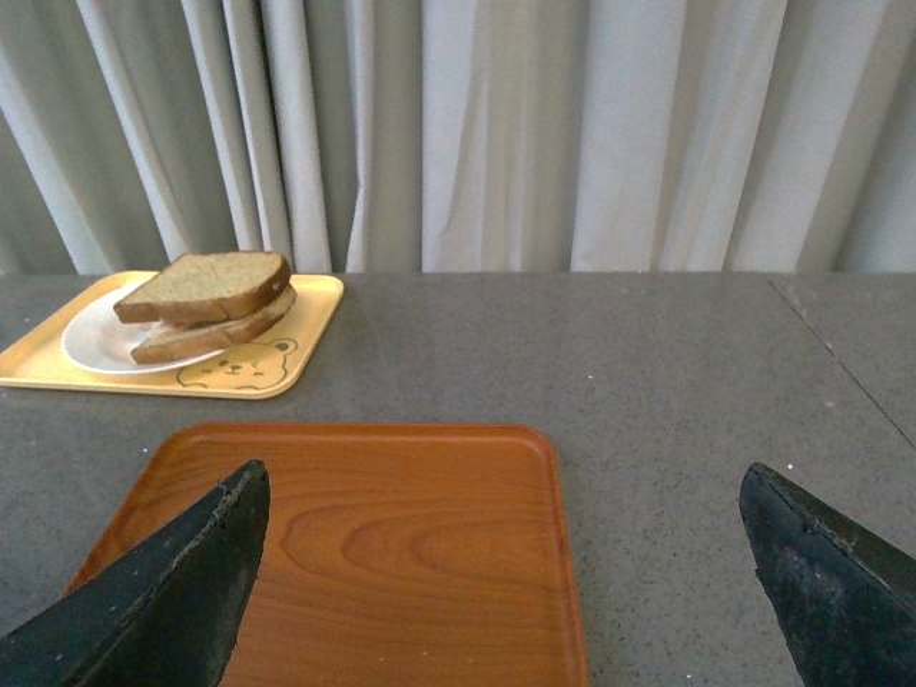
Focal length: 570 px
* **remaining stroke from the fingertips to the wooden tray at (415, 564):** 16.7 cm.
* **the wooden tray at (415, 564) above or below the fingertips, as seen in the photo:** Below.
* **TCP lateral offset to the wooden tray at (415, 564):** Left: 3.5 cm.
